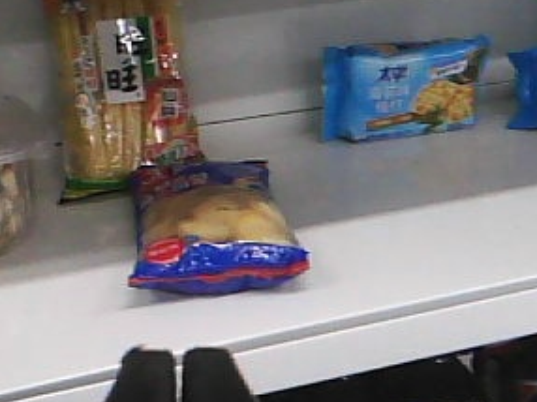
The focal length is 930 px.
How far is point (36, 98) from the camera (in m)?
0.845
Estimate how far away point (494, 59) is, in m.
0.953
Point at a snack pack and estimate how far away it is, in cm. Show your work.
Location: (213, 233)
Edge pixels: (138, 228), (288, 228)
Apparent span = 288 − 138 = 150 px
Actual span ≈ 10.9 cm
Distance from the camera = focal length × actual span / apparent span = 930 × 10.9 / 150 = 67.6 cm
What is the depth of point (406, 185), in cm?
75.8
